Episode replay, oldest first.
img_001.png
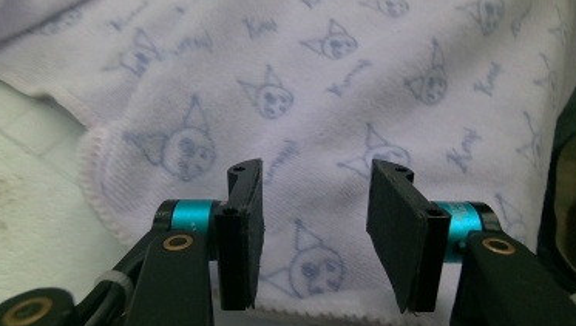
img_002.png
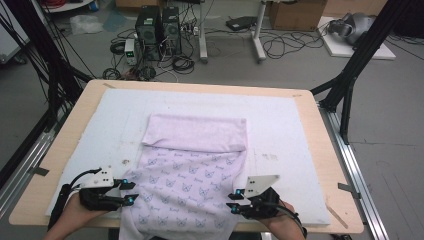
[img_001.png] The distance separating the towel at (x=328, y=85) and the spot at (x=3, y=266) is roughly 0.138m.
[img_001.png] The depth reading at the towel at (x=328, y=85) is 0.152m.
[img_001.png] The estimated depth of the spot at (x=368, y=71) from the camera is 0.156m.
